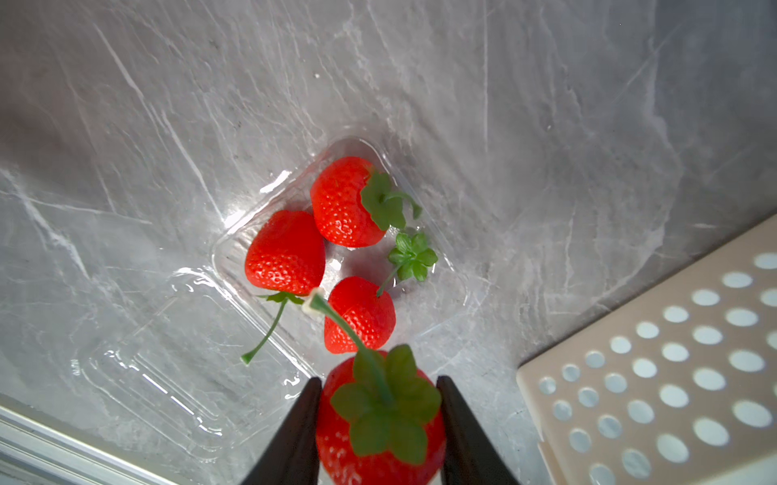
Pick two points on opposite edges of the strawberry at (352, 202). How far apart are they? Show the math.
Actual size ≈ 3.8 cm
Edges: (322, 172), (384, 234)
Size in the image = sqrt((384 - 322)^2 + (234 - 172)^2) = 88 px
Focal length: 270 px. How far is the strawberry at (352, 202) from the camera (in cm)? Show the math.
Distance = focal length * actual size / size in the image = 270 * 3.8 / 88 = 11.7 cm
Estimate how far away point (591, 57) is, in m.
0.125
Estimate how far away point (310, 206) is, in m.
0.153
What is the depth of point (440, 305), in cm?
17.3
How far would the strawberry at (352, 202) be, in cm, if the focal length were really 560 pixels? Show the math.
Distance = focal length * actual size / size in the image = 560 * 3.8 / 88 = 24.2 cm
